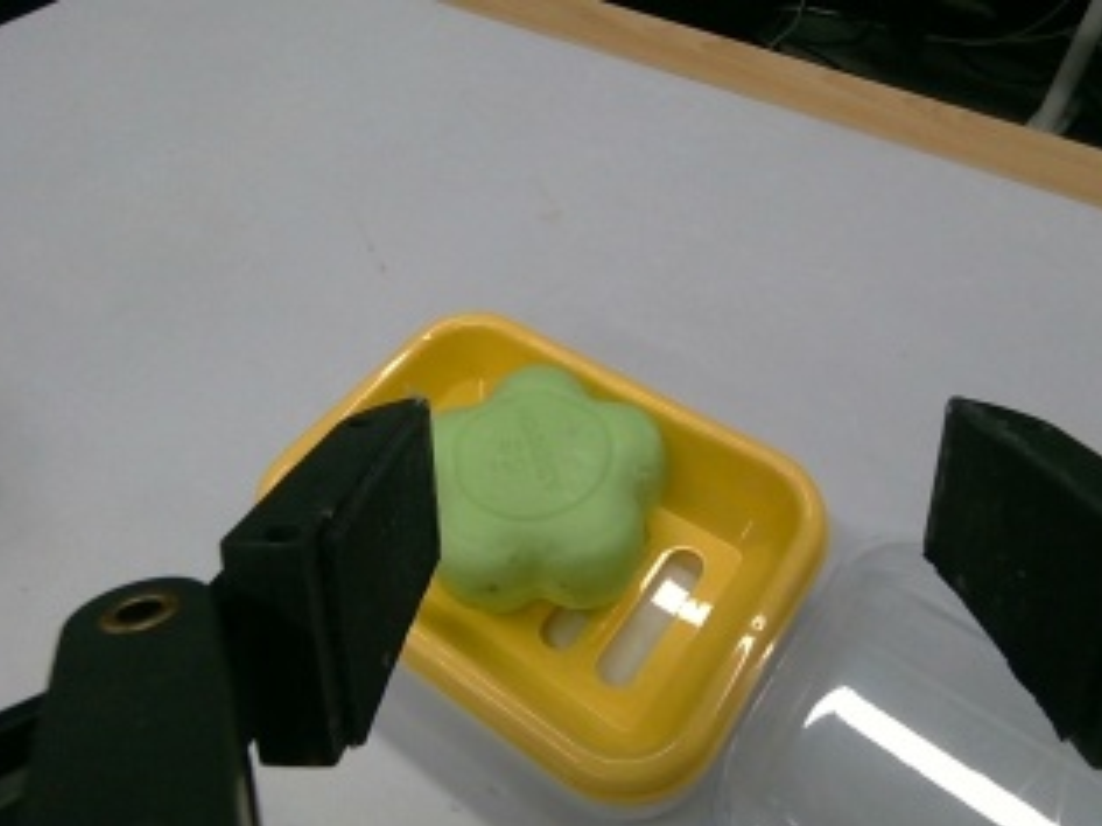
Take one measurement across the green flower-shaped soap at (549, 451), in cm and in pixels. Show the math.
True span ≈ 6.2 cm
Opposite edges: (549, 365), (549, 603)
Span in the image = 603 − 365 = 238 px
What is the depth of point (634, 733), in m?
0.177
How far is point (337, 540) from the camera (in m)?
0.068
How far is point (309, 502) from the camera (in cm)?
7.2
